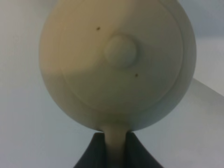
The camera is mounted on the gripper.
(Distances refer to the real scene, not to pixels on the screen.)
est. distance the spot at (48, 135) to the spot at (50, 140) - 0.3 inches
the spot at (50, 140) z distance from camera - 10.6 inches
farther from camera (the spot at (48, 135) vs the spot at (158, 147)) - the spot at (158, 147)
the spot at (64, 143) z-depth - 10.8 inches
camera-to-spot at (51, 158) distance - 10.9 inches
